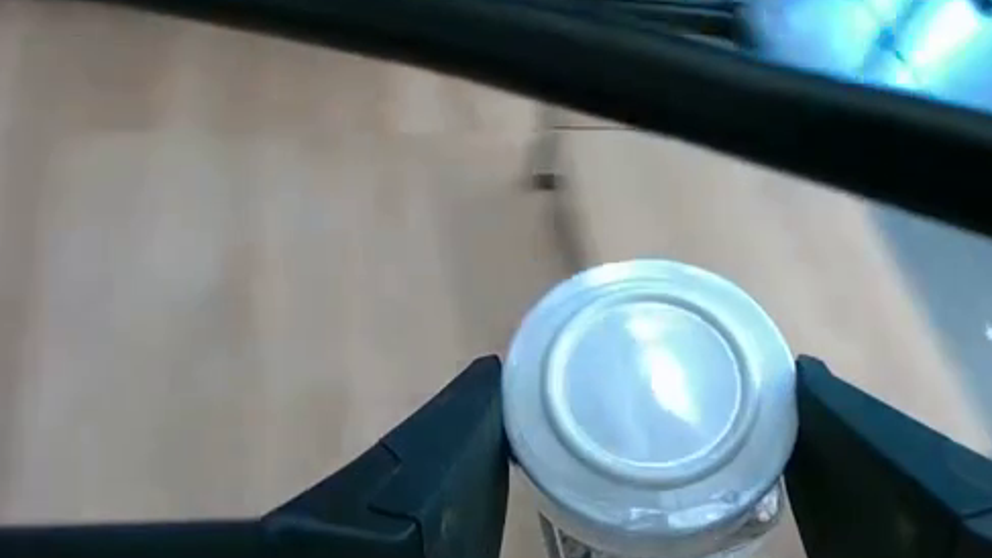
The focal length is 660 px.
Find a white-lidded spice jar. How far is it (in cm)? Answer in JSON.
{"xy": [646, 394], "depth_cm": 9.3}
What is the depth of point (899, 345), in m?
0.361
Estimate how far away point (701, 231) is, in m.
0.367
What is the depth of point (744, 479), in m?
0.088
